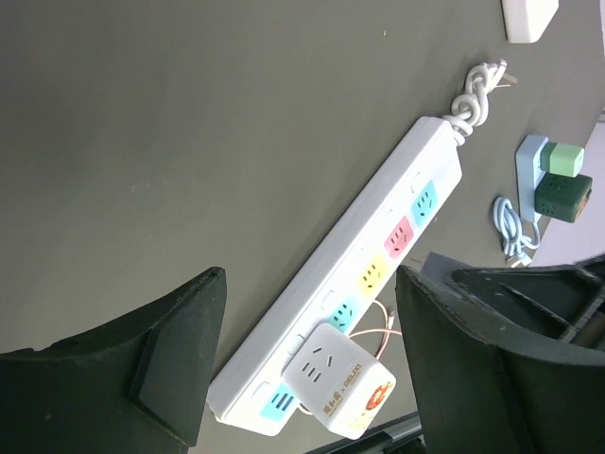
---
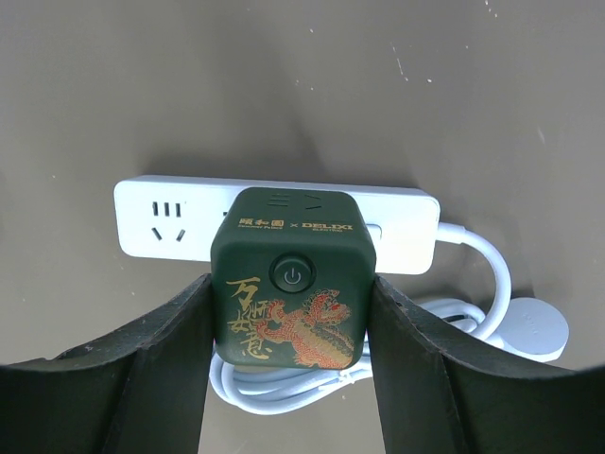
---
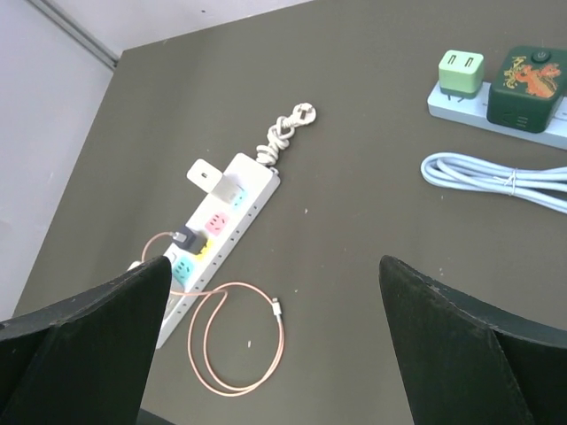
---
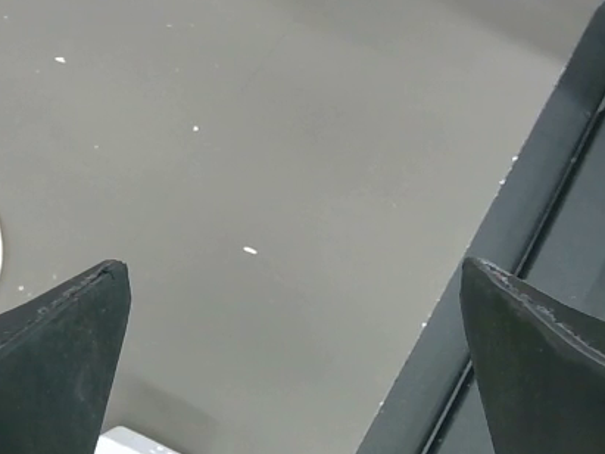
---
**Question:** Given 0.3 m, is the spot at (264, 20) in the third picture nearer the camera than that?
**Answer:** no

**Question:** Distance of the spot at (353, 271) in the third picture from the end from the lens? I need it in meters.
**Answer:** 0.122

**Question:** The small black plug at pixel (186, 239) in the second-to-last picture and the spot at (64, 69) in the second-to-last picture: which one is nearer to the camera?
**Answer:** small black plug at pixel (186, 239) in the second-to-last picture

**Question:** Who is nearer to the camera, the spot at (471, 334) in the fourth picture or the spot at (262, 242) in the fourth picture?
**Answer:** spot at (471, 334) in the fourth picture

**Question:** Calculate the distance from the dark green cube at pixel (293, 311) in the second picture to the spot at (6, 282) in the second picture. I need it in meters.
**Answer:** 0.237

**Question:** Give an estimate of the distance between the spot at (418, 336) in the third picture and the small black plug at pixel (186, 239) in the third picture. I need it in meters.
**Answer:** 0.392

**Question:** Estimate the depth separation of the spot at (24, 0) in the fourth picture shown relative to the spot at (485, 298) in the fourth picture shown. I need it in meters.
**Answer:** 0.261

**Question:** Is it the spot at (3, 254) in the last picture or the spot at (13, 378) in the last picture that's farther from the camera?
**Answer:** spot at (3, 254) in the last picture

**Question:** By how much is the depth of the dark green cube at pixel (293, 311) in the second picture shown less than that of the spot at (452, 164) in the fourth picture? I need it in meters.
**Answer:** 0.265

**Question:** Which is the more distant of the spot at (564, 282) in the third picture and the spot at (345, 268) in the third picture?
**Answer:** spot at (345, 268) in the third picture

